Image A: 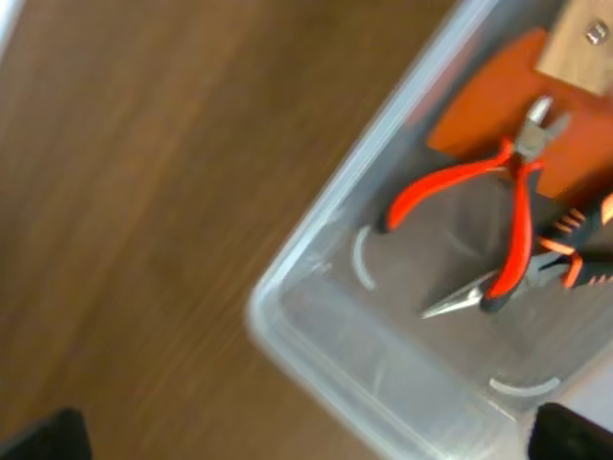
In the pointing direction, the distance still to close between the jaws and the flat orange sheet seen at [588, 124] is 17.5 centimetres.
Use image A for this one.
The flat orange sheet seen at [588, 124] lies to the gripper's right.
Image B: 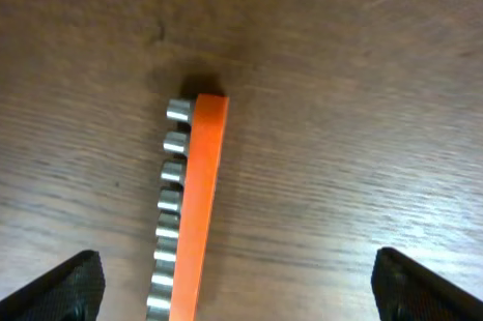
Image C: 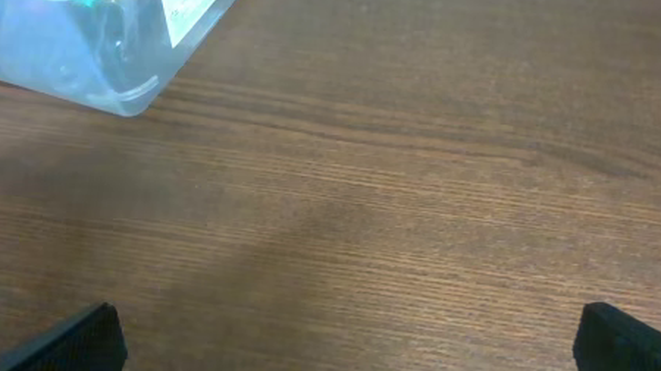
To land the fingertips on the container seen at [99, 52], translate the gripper 11.3 centimetres left, 2.3 centimetres up and 14.4 centimetres forward.
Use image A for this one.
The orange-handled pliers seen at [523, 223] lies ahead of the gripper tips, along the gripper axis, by 16.8 centimetres.
